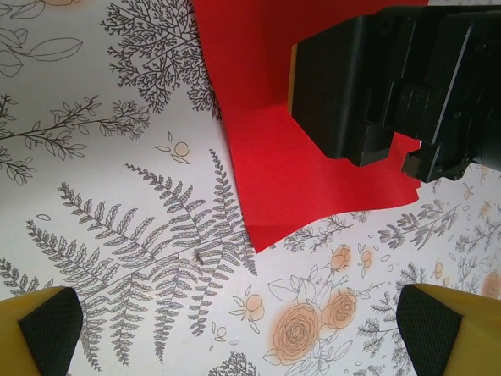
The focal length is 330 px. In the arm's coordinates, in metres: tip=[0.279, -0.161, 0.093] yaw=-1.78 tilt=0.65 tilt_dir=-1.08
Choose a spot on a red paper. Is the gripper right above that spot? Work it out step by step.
Red paper: pixel (251, 18)
Spot straight below the gripper: (157, 243)
Offset right in the image ≈ 0.053 m
Offset up in the image ≈ 0.118 m
Image right, in the arm's axes = (cos(yaw), sin(yaw)) = (cos(-1.78), sin(-1.78)) = (-0.208, -0.978)
Image up, in the arm's axes = (-sin(yaw), cos(yaw)) = (0.978, -0.208)
Move = offset right * image right + offset up * image up = 0.053 * (-0.208, -0.978) + 0.118 * (0.978, -0.208) = (0.104, -0.076) m
New position = tip + move = (0.279, -0.161) + (0.104, -0.076) = (0.383, -0.237) m
Length of the move = sqrt(0.104^2 + (-0.076)^2) = 0.129 m
Lined up (within 0.02 m)? 0.129 >= 0.02, so no
